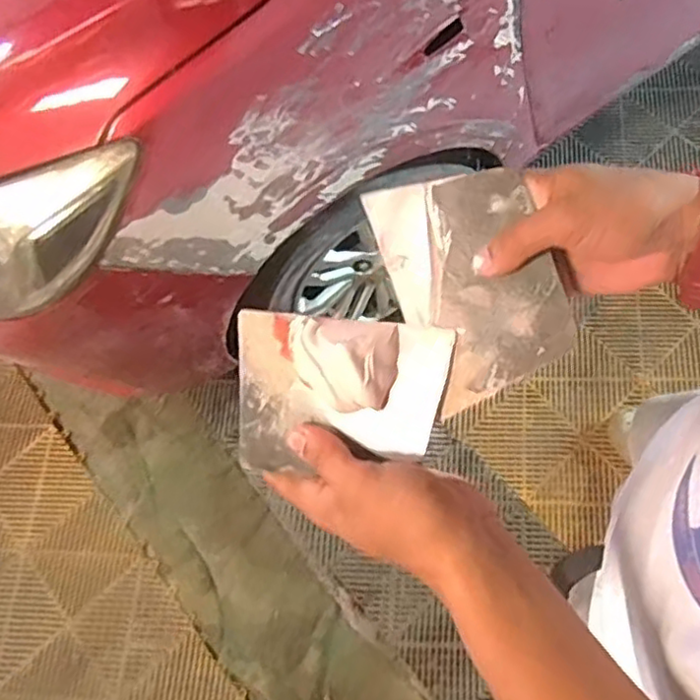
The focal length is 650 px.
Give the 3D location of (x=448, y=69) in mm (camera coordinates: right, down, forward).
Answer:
(151, -433, 949)

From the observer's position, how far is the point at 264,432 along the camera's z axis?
1.443 feet

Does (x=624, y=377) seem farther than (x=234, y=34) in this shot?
Yes

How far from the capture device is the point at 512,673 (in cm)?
35.0

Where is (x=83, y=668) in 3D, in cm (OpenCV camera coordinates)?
(-53.4, 65.3, 159.7)

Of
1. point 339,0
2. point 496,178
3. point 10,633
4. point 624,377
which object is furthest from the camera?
point 10,633

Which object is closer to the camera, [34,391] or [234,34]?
[234,34]

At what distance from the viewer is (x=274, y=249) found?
106.0cm

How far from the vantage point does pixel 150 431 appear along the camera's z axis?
68.30 inches

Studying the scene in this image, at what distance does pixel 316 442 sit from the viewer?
0.41 meters

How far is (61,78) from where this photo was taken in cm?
84.7

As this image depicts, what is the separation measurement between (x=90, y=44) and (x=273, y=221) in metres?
0.32

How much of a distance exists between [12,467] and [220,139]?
3.877ft

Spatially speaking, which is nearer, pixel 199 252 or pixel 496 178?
pixel 496 178

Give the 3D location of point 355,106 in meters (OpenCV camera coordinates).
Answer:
(0.012, -0.354, 0.924)

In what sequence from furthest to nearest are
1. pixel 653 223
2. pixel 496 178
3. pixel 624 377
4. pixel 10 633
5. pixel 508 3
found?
pixel 10 633 → pixel 624 377 → pixel 508 3 → pixel 496 178 → pixel 653 223

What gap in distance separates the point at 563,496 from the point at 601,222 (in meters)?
1.20

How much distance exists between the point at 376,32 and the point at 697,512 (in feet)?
2.43

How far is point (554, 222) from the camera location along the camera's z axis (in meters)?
0.33

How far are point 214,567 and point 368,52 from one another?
3.905 feet

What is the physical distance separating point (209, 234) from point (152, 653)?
3.292 ft

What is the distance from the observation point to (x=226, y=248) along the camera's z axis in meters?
1.02

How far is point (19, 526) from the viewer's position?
171.1cm
